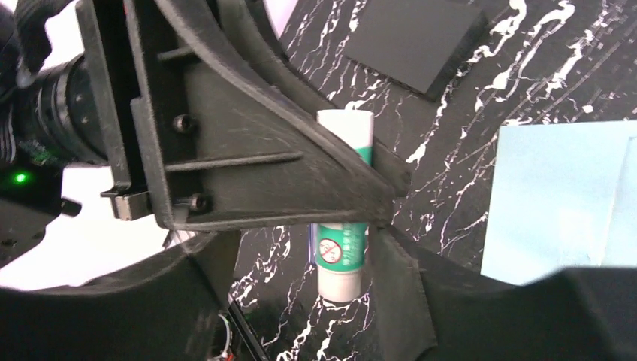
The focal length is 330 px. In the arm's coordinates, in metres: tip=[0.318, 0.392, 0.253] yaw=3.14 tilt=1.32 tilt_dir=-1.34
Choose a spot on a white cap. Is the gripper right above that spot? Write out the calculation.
White cap: pixel (339, 283)
Spot straight below the gripper: (301, 222)
Error right in the image ≈ 0.020 m
Error up in the image ≈ -0.028 m
Image right, in the arm's axes = (cos(yaw), sin(yaw)) = (cos(3.14), sin(3.14)) = (-1.000, 0.002)
Image up, in the arm's axes = (-sin(yaw), cos(yaw)) = (-0.002, -1.000)
Move = error right * image right + error up * image up = 0.020 * (-1.000, 0.002) + (-0.028) * (-0.002, -1.000) = (-0.020, 0.028) m
New position = tip + move = (0.318, 0.392) + (-0.020, 0.028) = (0.298, 0.420) m
Distance to move = sqrt((-0.020)^2 + 0.028^2) = 0.034 m
Lined up (within 0.02 m)? 0.034 >= 0.02, so no
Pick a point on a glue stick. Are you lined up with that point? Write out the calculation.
Glue stick: pixel (348, 123)
Spot straight below the gripper: (301, 222)
Error right in the image ≈ 0.046 m
Error up in the image ≈ 0.022 m
Image right, in the arm's axes = (cos(yaw), sin(yaw)) = (cos(3.14), sin(3.14)) = (-1.000, 0.002)
Image up, in the arm's axes = (-sin(yaw), cos(yaw)) = (-0.002, -1.000)
Move = error right * image right + error up * image up = 0.046 * (-1.000, 0.002) + 0.022 * (-0.002, -1.000) = (-0.046, -0.022) m
New position = tip + move = (0.318, 0.392) + (-0.046, -0.022) = (0.272, 0.370) m
Distance to move = sqrt((-0.046)^2 + (-0.022)^2) = 0.051 m
Lined up (within 0.02 m)? 0.051 >= 0.02, so no
